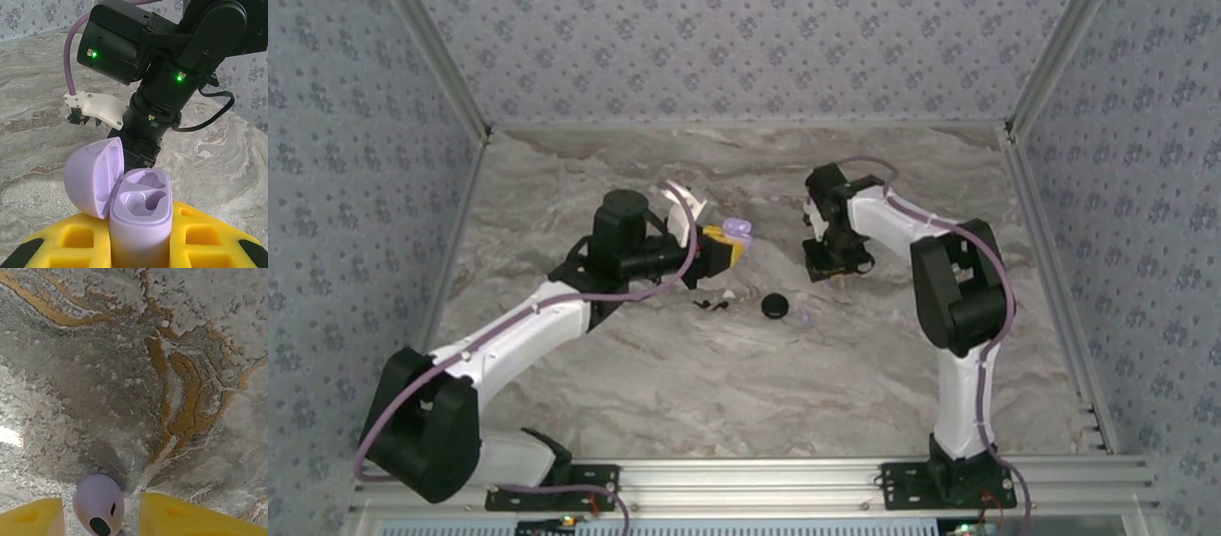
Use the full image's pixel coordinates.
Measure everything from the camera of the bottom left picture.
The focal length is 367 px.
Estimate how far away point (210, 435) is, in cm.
9.5
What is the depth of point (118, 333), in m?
0.087
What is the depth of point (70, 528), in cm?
10.9
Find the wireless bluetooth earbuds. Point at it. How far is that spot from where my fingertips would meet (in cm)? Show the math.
Where the fingertips would meet: pixel (100, 511), depth ≈ 9.3 cm
Wireless bluetooth earbuds: pixel (98, 509), depth ≈ 9.4 cm
Ahead = object depth - fingertip depth = 9.4 - 9.3 = 0.1 cm
Right of the fingertips ≈ -0.1 cm
Down from the fingertips ≈ -0.1 cm
Total distance = √(ahead² + right² + down²) = √(0.1² + (-0.1)² + (-0.1)²) = 0.2 cm
